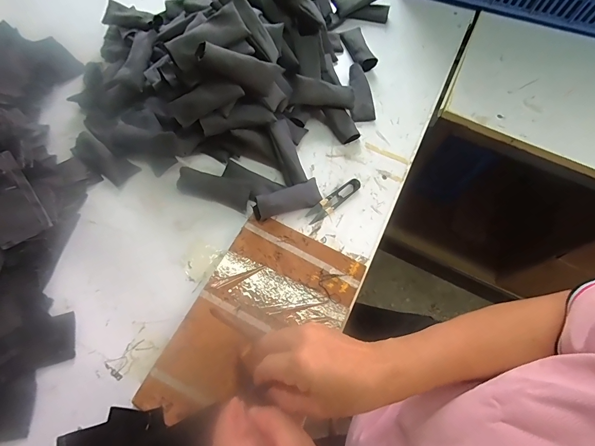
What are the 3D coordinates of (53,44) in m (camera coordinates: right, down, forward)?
(-0.434, -0.317, 0.583)

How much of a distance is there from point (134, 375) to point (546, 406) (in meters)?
0.401

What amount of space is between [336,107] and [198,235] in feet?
0.983

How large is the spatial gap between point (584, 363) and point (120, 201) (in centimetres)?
53.7

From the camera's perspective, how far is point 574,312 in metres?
0.275

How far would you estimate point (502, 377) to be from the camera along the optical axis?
0.256 metres

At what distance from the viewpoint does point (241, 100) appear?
1.528ft

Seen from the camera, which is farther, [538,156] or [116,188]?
[538,156]

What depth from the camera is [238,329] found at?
0.407m

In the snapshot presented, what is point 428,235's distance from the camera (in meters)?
1.144

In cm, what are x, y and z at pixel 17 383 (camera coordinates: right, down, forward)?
(-31.4, 18.0, 36.6)

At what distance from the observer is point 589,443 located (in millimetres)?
189

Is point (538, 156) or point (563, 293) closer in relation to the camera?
point (563, 293)

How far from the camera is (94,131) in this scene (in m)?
0.515

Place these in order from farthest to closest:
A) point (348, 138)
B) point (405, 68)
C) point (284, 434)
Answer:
1. point (405, 68)
2. point (348, 138)
3. point (284, 434)

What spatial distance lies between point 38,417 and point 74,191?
10.93 inches

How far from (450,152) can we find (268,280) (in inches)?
28.81

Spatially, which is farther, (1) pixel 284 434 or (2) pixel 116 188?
(2) pixel 116 188

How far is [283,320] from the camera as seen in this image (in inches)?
16.15

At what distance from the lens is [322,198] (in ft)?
1.610

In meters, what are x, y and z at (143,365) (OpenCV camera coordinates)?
(-0.185, 0.171, 0.394)

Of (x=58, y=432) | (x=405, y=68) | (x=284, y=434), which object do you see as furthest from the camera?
(x=405, y=68)

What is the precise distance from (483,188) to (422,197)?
20.9 cm
